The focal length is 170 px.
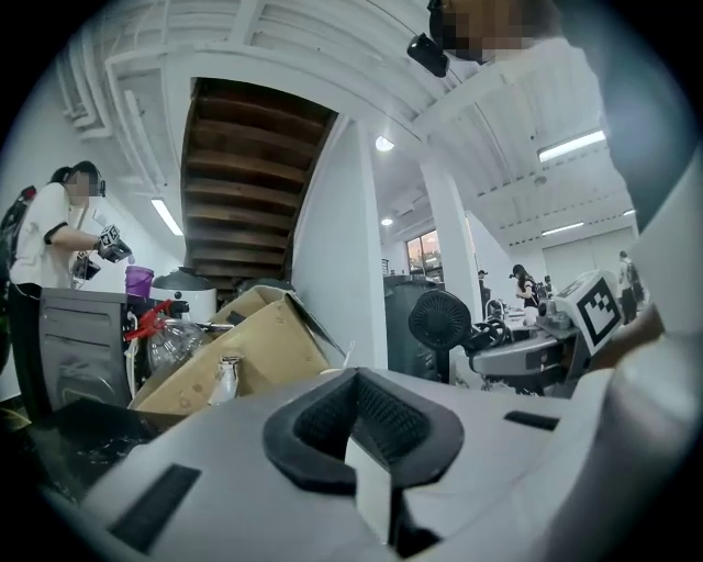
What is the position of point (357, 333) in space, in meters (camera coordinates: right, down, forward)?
(0.016, 0.291, 0.918)

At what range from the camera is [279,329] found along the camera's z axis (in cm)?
35.0

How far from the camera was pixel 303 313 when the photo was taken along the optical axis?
37.4cm

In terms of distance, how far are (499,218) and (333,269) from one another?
3.969 metres

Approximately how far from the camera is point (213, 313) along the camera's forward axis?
104.1cm

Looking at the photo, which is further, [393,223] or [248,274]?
[393,223]

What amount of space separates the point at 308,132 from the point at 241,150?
2.093ft

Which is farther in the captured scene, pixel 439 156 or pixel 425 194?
pixel 425 194

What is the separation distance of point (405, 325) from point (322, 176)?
1.693m

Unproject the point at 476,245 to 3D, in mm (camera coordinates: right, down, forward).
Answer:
(3682, -1118, 4318)

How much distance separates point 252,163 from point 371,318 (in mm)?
1702

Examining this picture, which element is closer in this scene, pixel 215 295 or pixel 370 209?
pixel 370 209

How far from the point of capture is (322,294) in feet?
4.498

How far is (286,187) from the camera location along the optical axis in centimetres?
153.9

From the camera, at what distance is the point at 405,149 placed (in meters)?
1.373

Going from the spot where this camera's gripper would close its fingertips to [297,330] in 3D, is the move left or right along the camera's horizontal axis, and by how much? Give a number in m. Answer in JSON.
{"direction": "left", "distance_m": 0.142}

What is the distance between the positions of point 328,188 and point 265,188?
0.702 m

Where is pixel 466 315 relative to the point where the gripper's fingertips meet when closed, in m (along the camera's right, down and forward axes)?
(0.113, -0.017, 0.049)

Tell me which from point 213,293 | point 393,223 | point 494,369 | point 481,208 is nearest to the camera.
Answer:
point 494,369

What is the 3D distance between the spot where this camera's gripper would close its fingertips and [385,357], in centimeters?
80.2

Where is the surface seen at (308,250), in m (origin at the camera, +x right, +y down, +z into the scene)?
(-0.518, -0.349, 1.788)

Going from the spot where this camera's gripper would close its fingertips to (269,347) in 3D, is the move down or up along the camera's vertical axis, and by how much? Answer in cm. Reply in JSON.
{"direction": "down", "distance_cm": 9.6}

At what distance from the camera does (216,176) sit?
3.821 feet

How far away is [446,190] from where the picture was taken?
51.85 inches

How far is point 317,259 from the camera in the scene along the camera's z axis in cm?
150.9

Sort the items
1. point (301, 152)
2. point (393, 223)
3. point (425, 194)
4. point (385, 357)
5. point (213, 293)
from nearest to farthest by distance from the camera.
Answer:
point (385, 357) < point (213, 293) < point (301, 152) < point (425, 194) < point (393, 223)

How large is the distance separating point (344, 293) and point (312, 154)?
1.359 metres
